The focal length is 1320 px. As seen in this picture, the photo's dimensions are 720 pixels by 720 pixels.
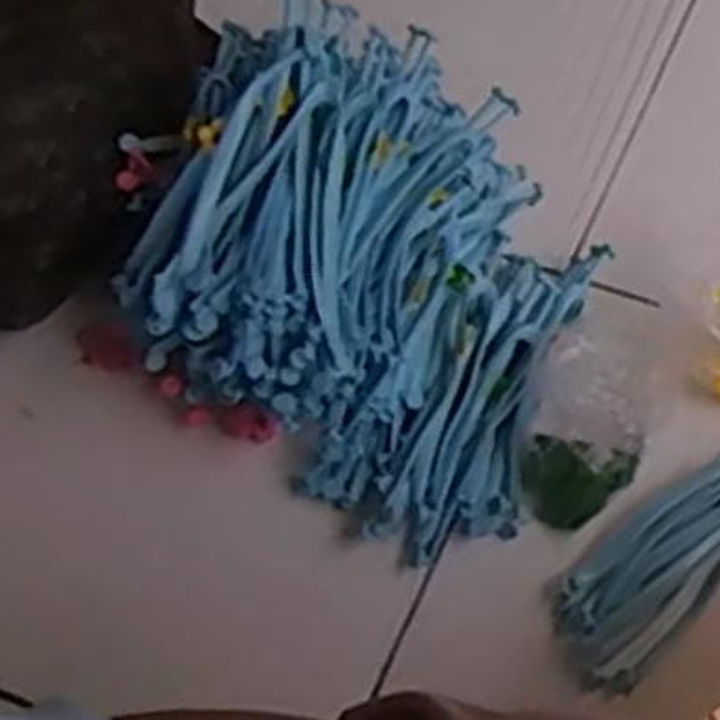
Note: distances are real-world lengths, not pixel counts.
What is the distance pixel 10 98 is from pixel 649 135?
43.8 centimetres

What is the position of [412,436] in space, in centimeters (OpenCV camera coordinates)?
(3.3, 4.6, 79.9)

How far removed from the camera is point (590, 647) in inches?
29.68

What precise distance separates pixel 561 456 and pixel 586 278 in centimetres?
13.9

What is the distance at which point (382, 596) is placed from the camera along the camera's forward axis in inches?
31.31

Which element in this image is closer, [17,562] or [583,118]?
[17,562]

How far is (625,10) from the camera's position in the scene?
1.00m

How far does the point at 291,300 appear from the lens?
75.2 centimetres

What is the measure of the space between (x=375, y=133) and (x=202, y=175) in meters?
0.10

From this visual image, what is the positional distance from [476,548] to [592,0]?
0.46 metres

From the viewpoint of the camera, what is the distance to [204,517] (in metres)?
0.83

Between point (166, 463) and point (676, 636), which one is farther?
point (166, 463)

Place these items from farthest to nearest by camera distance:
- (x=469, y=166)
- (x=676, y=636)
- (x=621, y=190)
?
(x=621, y=190)
(x=469, y=166)
(x=676, y=636)

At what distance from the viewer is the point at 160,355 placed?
81.2 centimetres

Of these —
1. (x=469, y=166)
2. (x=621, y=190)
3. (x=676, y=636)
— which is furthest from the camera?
(x=621, y=190)

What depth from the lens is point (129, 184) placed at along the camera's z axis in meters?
0.87

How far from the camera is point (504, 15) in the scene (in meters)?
1.02

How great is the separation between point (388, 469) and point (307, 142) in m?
0.20

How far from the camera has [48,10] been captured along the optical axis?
85.5 cm

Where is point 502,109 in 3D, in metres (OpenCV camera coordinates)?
(0.091, -0.159, 0.832)

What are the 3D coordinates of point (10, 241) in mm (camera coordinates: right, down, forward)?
(-212, -73, 839)

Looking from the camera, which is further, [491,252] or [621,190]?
[621,190]
